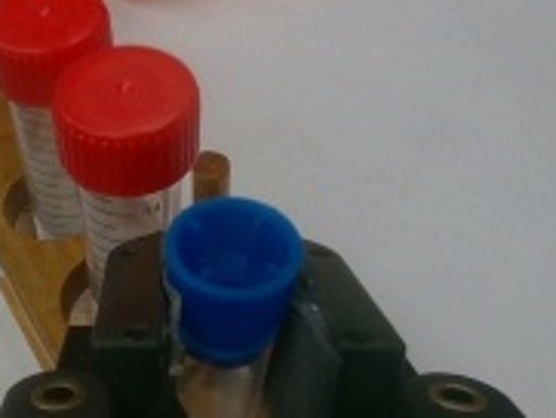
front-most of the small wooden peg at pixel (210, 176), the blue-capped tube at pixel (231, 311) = the blue-capped tube
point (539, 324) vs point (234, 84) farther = point (234, 84)
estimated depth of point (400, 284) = 9.2 inches
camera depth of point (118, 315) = 3.0 inches
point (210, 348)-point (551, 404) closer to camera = point (210, 348)
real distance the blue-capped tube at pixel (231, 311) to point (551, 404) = 6.3 inches
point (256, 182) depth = 10.3 inches
